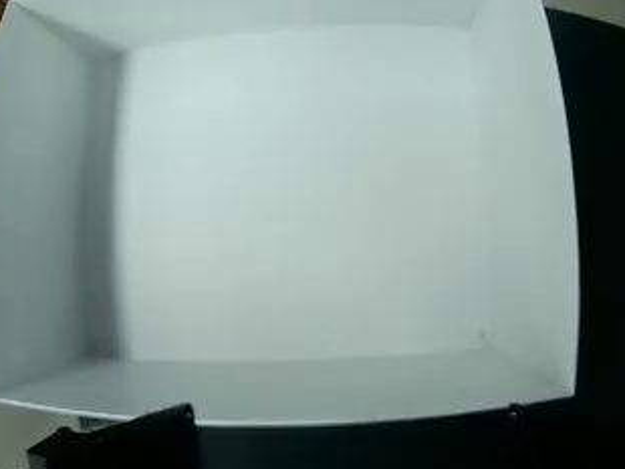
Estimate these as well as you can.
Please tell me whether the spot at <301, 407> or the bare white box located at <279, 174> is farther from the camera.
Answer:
the bare white box located at <279, 174>
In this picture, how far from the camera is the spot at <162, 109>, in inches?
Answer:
14.1 inches
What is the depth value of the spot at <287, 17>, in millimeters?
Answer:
335 millimeters
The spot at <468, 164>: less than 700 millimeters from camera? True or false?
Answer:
true
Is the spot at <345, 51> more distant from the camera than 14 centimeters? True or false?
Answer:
true
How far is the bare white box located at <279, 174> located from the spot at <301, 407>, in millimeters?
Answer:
193 millimeters
